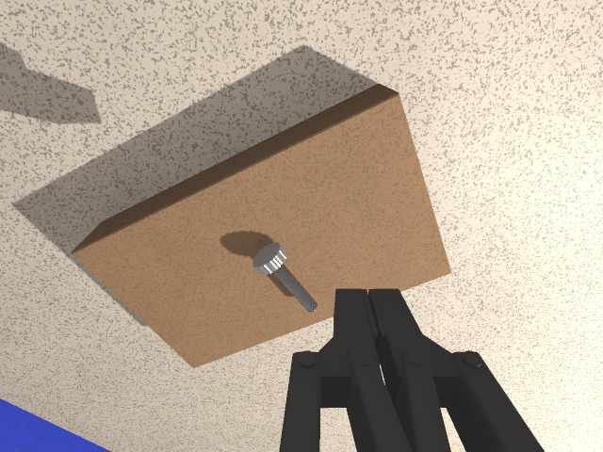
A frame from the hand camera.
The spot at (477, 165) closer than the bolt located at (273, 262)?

no

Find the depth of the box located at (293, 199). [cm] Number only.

17.2

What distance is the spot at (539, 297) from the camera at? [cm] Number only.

27.3

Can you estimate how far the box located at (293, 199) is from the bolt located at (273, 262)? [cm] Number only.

3.6

